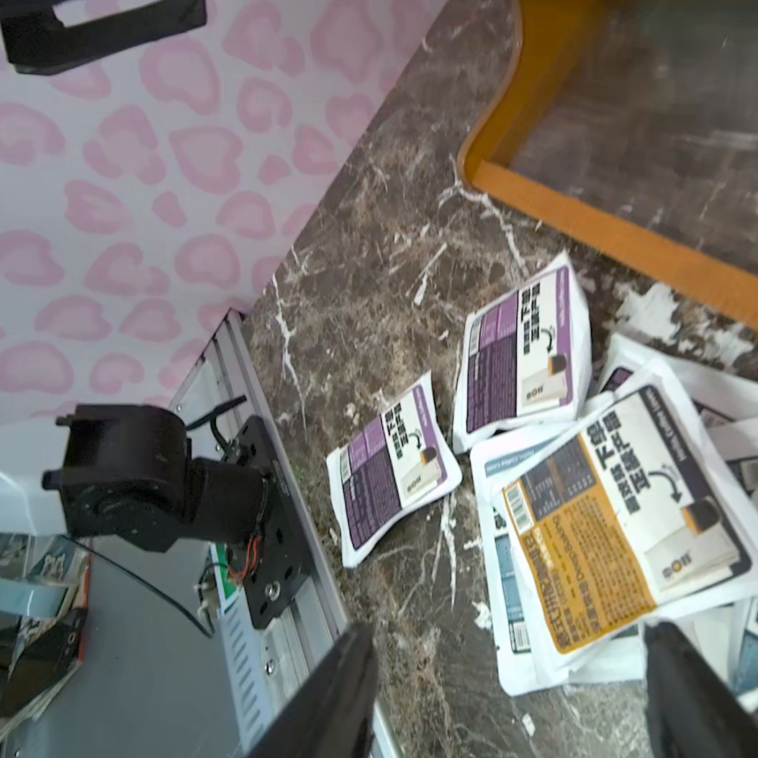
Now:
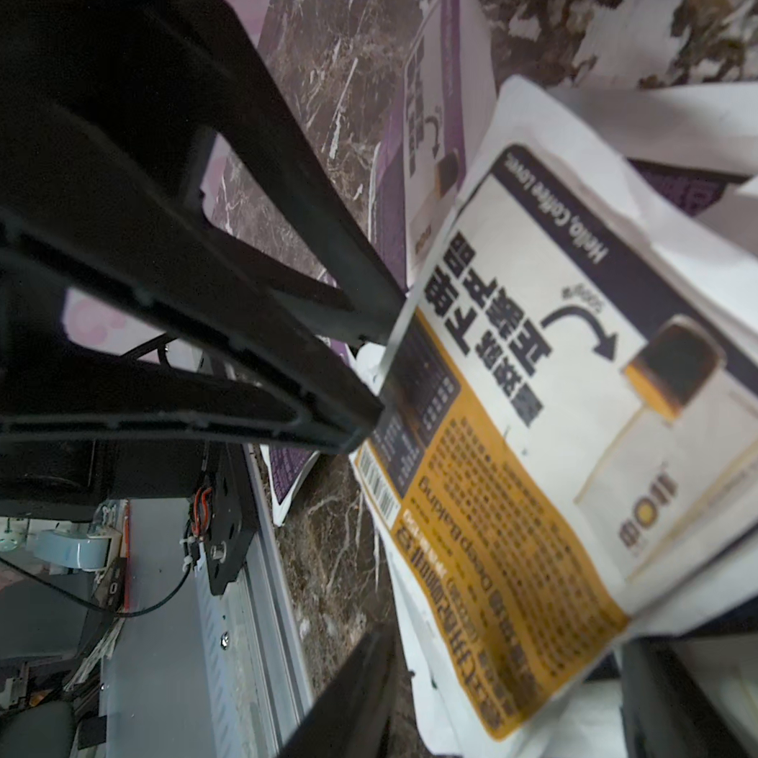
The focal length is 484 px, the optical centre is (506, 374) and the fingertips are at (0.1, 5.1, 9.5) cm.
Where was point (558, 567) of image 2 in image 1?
[627, 578]
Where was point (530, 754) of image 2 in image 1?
[576, 665]
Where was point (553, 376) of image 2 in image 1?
[648, 498]
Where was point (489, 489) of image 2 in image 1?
[598, 534]
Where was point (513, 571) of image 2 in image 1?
[599, 574]
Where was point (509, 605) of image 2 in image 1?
[592, 589]
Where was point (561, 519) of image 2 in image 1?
[635, 558]
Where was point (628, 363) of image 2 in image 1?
[684, 506]
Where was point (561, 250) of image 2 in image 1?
[665, 447]
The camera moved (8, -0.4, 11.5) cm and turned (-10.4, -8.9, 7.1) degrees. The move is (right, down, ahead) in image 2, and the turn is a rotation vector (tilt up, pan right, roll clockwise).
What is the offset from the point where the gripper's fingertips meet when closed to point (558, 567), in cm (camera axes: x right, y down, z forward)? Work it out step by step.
Same point in image 1: (627, 578)
Lens distortion: small
Without the rotation = (627, 578) rotated by (10.4, 8.9, -7.1) degrees = (721, 468)
Shift in x = 721 − 558 = 163 px
Pixels from centre = 721 − 506 = 215 px
Depth = (focal length × move right − pixels from centre × move ahead) ÷ shift = (484 × 8 − 215 × 11.5) ÷ 163 = (3872 − 2472.5) ÷ 163 = 1399.5 ÷ 163 = 8.6 cm
Right of the camera ≈ 0.9 cm
Down from the camera ≈ 3.2 cm
Offset = (right, down, depth) − fingertips = (0.9, 3.2, 8.6) − (0.1, 5.1, 9.5) = (0.8, -1.9, -0.9) cm
Between the fingers? no
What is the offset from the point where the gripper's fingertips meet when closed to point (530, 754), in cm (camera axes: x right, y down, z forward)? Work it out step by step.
Same point in image 1: (576, 665)
Lens distortion: small
Without the rotation = (576, 665) rotated by (10.4, 8.9, -7.1) degrees = (675, 550)
Shift in y = 550 − 754 = -204 px
Pixels from centre = 550 − 374 = 176 px
Depth = (focal length × move down − pixels from centre × move ahead) ÷ shift = (484 × (-0.4) − 176 × 11.5) ÷ (-204) = (-193.6 − 2024) ÷ (-204) = -2217.6 ÷ (-204) = 10.9 cm
Right of the camera ≈ 0.5 cm
Down from the camera ≈ 8.0 cm
Offset = (right, down, depth) − fingertips = (0.5, 8.0, 10.9) − (0.1, 5.1, 9.5) = (0.4, 2.9, 1.4) cm
Between the fingers? no
